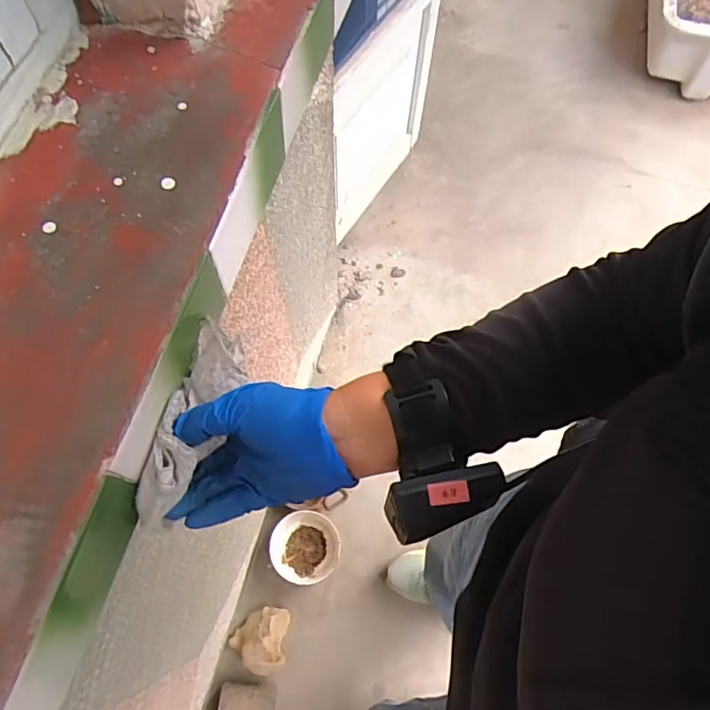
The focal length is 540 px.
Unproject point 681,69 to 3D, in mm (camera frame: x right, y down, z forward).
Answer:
(1112, -973, 1831)

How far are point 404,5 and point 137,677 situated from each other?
1.268 metres

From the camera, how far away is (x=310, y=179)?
831 mm

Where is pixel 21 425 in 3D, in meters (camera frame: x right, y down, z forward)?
(-0.196, 0.042, 0.315)

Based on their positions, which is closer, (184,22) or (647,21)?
(184,22)

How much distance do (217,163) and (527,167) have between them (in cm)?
162.5

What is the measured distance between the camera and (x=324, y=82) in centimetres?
76.2

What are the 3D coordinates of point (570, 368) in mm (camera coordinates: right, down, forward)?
(123, 8, 307)

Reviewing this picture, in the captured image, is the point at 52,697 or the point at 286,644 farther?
the point at 286,644

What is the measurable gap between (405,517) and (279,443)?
8.8cm

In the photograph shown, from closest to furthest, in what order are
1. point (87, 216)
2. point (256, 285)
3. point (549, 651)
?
point (549, 651), point (87, 216), point (256, 285)

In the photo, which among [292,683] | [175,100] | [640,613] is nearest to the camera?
[640,613]

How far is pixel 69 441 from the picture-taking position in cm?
31.2

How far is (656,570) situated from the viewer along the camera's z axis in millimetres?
155

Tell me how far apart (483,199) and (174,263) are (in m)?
1.517

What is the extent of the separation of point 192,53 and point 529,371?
357mm

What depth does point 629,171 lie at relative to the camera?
1.806m

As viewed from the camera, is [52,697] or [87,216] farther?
[87,216]

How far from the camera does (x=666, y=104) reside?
76.63 inches

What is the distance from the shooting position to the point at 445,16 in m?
2.020

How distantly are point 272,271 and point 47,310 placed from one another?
0.442 meters

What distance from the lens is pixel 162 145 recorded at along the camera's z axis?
39.1 centimetres

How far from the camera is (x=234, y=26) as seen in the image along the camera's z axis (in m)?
0.444
